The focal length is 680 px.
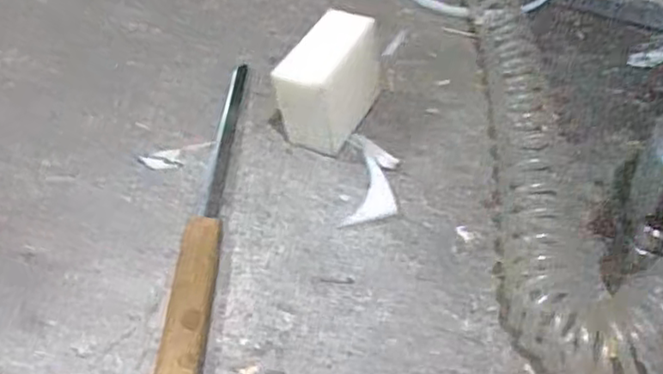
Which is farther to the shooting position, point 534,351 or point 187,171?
point 187,171

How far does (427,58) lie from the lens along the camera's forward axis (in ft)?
2.564

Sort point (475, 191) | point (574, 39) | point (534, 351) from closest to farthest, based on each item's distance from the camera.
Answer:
point (534, 351) → point (475, 191) → point (574, 39)

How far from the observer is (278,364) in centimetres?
52.8

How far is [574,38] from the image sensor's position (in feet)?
2.621

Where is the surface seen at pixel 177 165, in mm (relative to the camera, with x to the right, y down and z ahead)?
(-151, -21, 682)

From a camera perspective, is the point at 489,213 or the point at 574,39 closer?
the point at 489,213

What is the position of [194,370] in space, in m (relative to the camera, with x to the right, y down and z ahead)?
(-0.099, 0.133, 0.501)

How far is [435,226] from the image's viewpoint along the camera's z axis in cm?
60.6

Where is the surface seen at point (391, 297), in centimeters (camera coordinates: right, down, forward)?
(4.9, 9.1, 56.1)

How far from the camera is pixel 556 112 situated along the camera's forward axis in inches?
27.54

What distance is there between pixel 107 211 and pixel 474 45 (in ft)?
1.471

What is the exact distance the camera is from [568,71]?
0.752 meters

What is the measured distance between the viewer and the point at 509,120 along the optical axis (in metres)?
0.701

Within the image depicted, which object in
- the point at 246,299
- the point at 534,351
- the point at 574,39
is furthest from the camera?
the point at 574,39

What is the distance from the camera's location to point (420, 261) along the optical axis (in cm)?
58.3

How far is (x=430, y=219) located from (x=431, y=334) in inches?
4.55

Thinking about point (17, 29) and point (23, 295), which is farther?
point (17, 29)

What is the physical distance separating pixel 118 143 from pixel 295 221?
233 mm

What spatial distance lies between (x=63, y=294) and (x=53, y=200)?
0.120 meters

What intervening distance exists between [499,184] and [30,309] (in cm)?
42.1

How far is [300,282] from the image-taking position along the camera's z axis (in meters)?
0.580

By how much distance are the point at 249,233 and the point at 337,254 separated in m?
0.085
